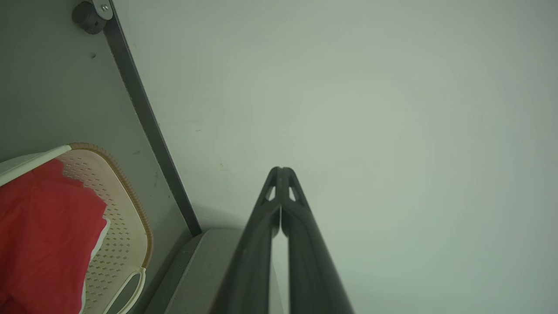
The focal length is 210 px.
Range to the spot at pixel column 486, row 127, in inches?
21.0 inches
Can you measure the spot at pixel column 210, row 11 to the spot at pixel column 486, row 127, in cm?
74.7 centimeters
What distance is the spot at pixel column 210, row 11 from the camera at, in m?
0.467 meters
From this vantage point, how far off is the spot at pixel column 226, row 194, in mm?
742 millimeters
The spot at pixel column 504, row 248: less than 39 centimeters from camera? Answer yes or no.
no
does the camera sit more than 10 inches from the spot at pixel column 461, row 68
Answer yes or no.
yes
